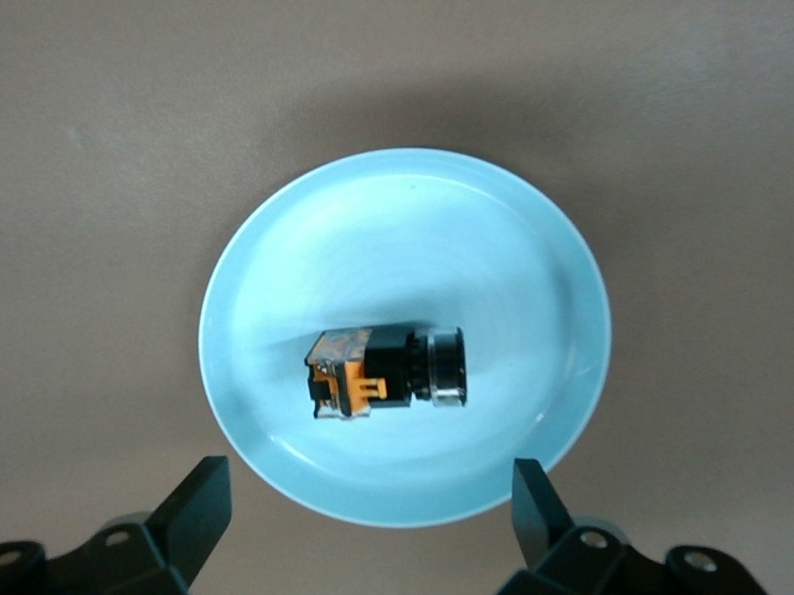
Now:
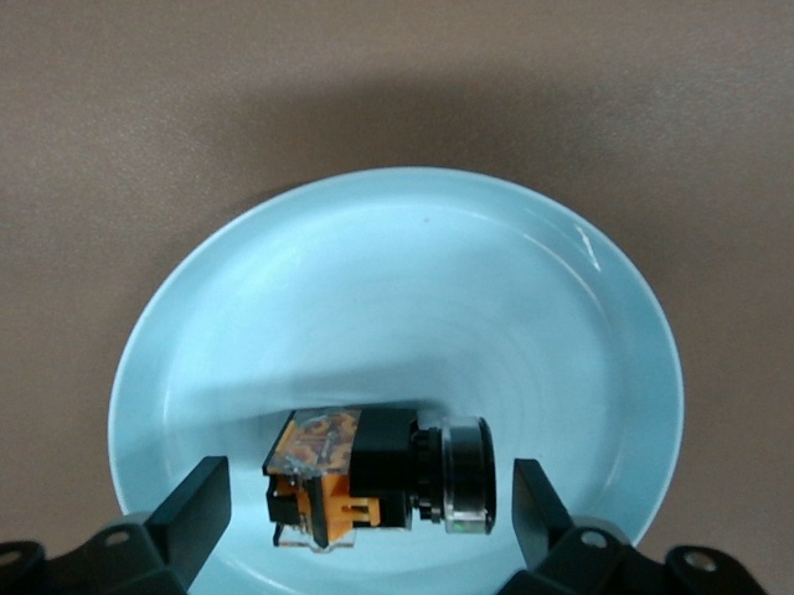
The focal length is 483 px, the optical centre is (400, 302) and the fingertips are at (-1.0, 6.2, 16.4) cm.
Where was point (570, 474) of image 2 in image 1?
[532, 375]
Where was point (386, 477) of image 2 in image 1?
[389, 364]
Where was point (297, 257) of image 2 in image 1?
[321, 218]
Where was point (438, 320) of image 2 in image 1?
[425, 260]
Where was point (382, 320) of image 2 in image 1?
[384, 262]
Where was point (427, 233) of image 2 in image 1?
[414, 196]
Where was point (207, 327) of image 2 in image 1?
[261, 272]
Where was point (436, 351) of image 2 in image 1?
[424, 283]
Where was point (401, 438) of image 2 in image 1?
[399, 339]
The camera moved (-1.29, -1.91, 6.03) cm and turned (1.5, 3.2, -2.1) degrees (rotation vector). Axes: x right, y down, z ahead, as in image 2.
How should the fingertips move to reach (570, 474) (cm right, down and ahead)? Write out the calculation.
In image 1: (532, 375)
Lens distortion: small
With the camera's turn undone = (532, 375) rotated by (-1.5, -3.2, 2.1) degrees = (501, 391)
Shift in y = 391 - 474 = -83 px
Pixels from centre = 391 - 302 = 89 px
Depth = (focal length * move down - pixels from centre * move ahead) / shift = (483 * (-1.91) - 89 * 6.03) / (-83) = (-922.53 - 536.67) / (-83) = -1459.2 / (-83) = 17.6 cm
Right of the camera = (x - centre x) * depth / focal length = (570 - 400) * 17.6 / 483 = 6.2 cm
Down from the camera = (y - centre y) * depth / focal length = (474 - 302) * 17.6 / 483 = 6.3 cm
Offset = (right, down, depth) - fingertips = (6.2, 6.3, 17.6) - (-1.0, 6.2, 16.4) = (7.2, 0.1, 1.2) cm
Between the fingers? no
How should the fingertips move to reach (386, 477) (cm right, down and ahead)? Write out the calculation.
In image 1: (389, 364)
Lens distortion: small
With the camera's turn undone = (389, 364) rotated by (-1.5, -3.2, 2.1) degrees = (359, 376)
Shift in y = 376 - 477 = -101 px
Pixels from centre = 376 - 302 = 74 px
Depth = (focal length * move down - pixels from centre * move ahead) / shift = (483 * (-1.91) - 74 * 6.03) / (-101) = (-922.53 - 446.22) / (-101) = -1368.75 / (-101) = 13.6 cm
Right of the camera = (x - centre x) * depth / focal length = (386 - 400) * 13.6 / 483 = -0.4 cm
Down from the camera = (y - centre y) * depth / focal length = (477 - 302) * 13.6 / 483 = 4.9 cm
Offset = (right, down, depth) - fingertips = (-0.4, 4.9, 13.6) - (-1.0, 6.2, 16.4) = (0.6, -1.3, -2.8) cm
Between the fingers? maybe
